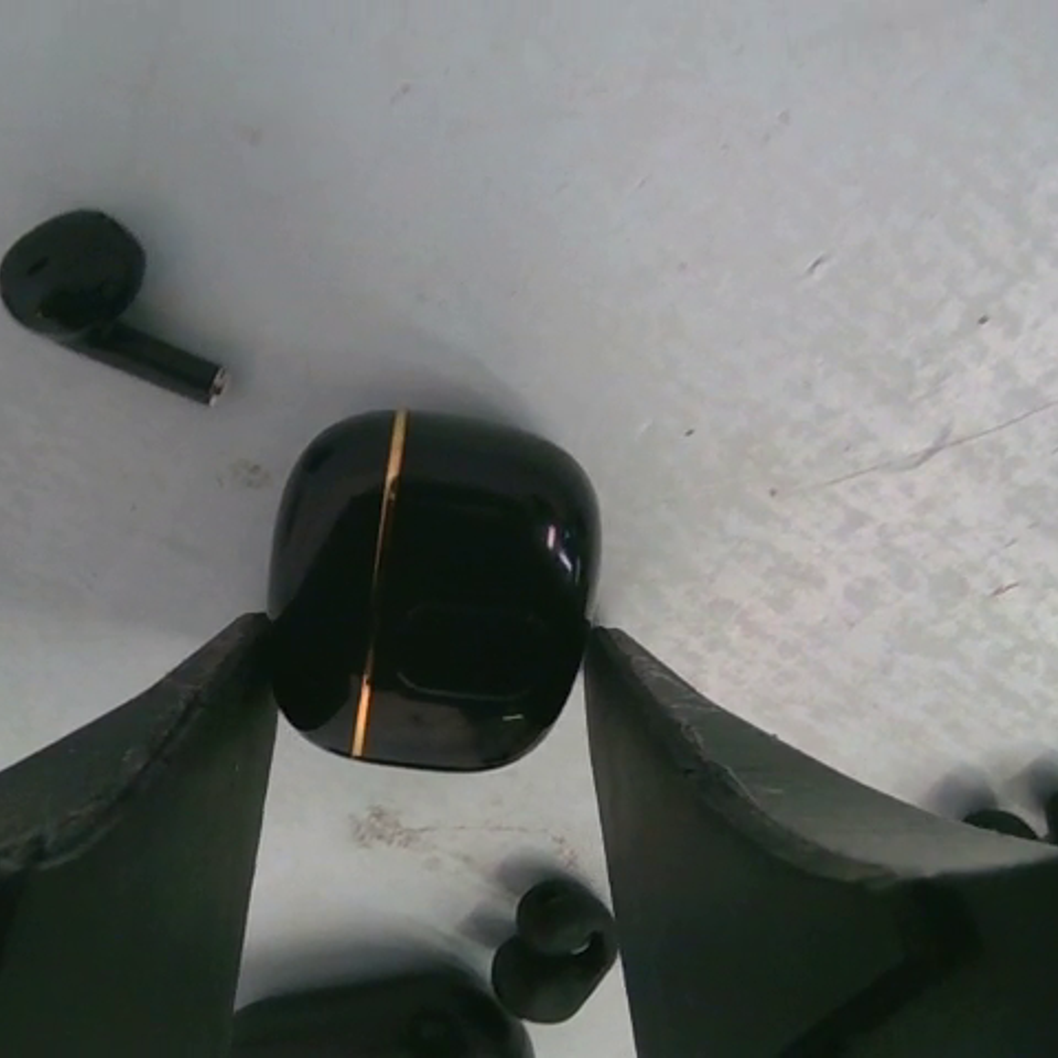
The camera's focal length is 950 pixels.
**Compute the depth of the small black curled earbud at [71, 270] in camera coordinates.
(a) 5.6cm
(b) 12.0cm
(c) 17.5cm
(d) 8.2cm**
b

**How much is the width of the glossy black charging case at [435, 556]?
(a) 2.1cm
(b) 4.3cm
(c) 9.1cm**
b

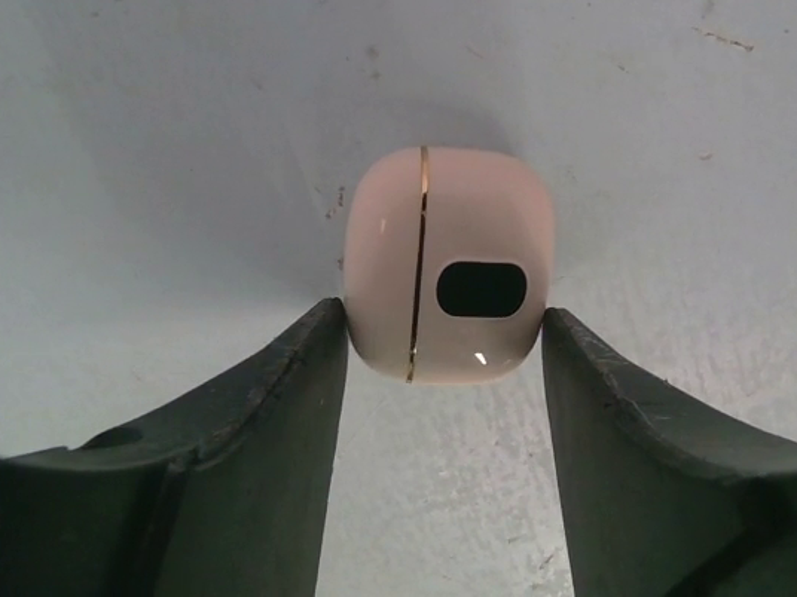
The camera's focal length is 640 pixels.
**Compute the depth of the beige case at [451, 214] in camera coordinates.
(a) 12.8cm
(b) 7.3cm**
a

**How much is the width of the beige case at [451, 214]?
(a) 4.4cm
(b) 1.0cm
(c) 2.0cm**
a

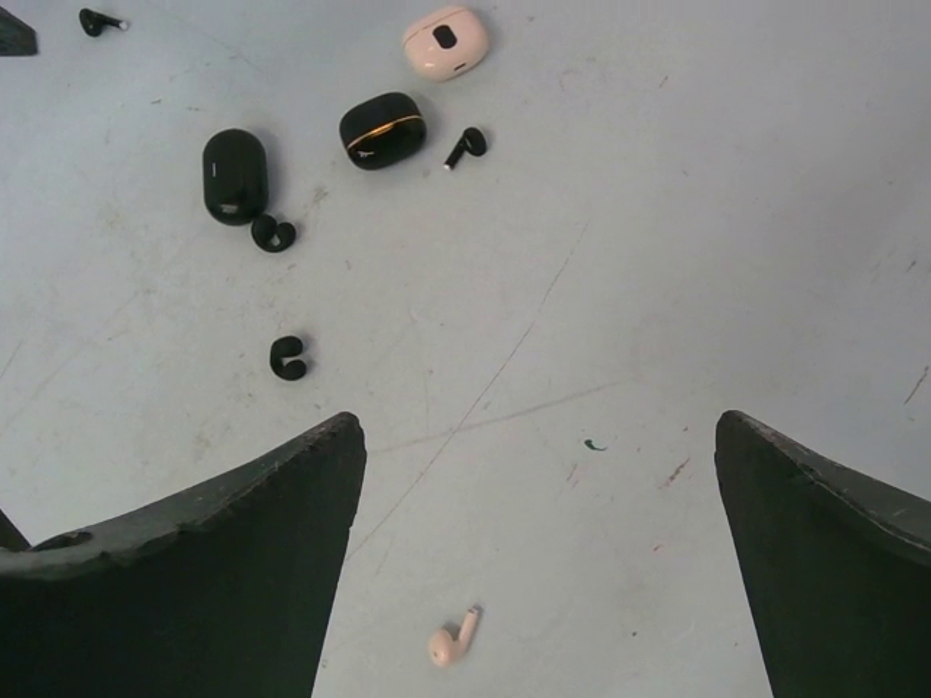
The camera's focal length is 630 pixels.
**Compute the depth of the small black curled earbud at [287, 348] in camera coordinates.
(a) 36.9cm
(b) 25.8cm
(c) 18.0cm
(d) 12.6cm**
a

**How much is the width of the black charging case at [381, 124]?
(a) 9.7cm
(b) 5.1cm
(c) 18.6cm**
b

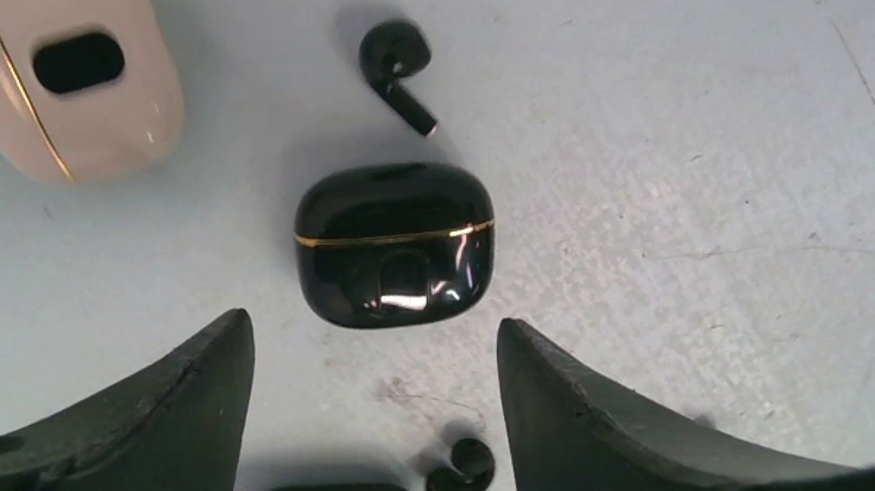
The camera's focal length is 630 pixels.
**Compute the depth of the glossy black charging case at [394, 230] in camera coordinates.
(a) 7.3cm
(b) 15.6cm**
b

